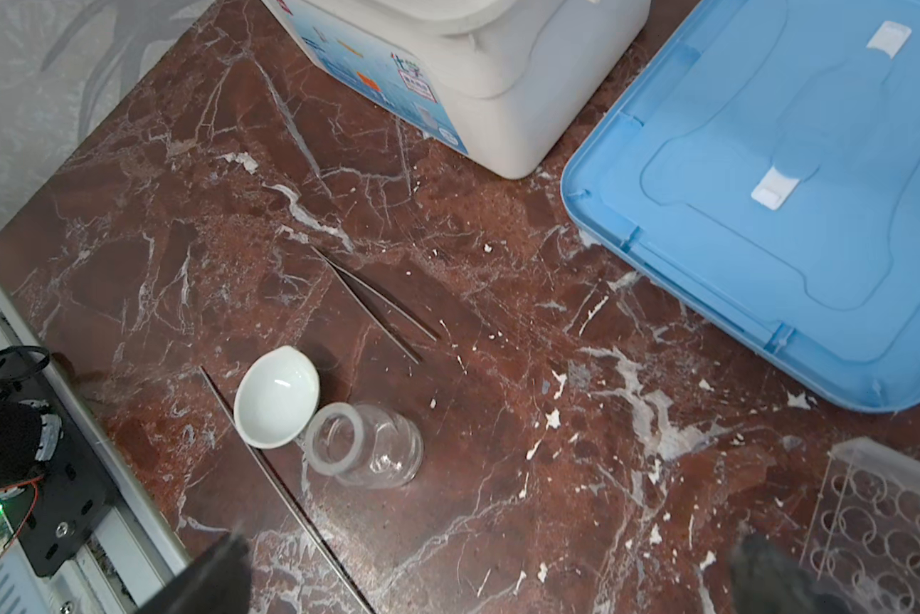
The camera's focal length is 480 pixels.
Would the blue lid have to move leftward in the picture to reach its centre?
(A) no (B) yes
(B)
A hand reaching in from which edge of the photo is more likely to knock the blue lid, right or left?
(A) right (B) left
(A)
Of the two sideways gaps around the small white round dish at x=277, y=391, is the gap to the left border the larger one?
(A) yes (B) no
(B)
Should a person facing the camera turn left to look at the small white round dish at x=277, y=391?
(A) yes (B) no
(B)
